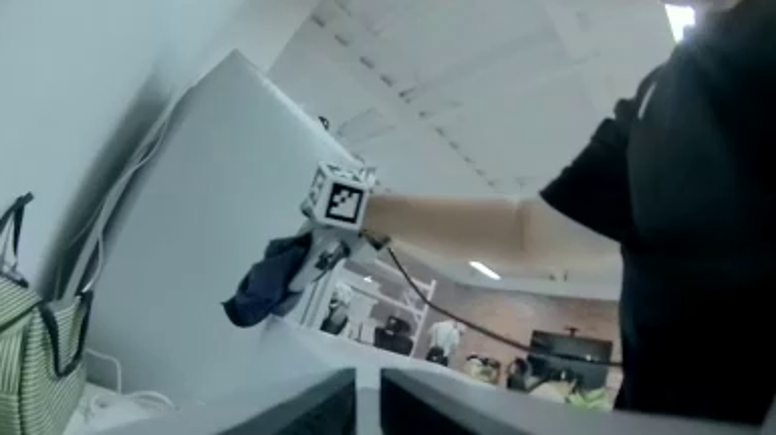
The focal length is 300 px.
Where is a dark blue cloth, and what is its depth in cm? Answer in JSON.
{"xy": [265, 295], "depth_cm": 43.1}
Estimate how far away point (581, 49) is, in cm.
176.0
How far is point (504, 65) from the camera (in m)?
2.368
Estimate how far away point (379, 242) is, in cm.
44.7
